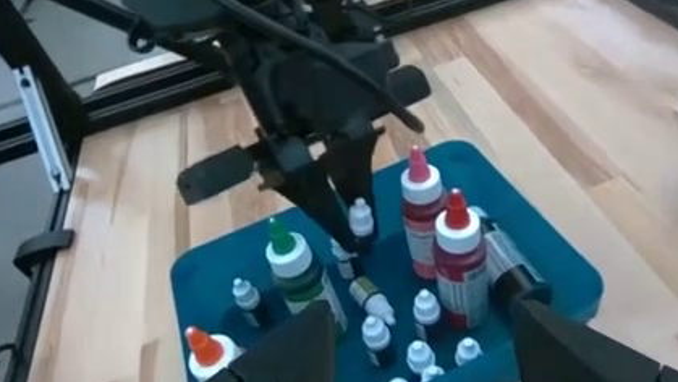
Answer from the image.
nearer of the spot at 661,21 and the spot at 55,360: the spot at 55,360
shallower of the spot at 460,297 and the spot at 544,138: the spot at 460,297
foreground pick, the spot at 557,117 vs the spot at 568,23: the spot at 557,117
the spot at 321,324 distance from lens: 9.2 cm
